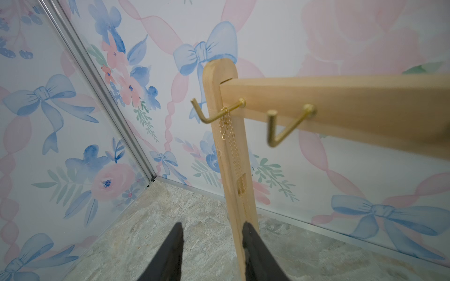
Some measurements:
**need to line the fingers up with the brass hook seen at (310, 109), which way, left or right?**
right

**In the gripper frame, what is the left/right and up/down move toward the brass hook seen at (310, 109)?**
4.3 cm to the right / 6.8 cm up

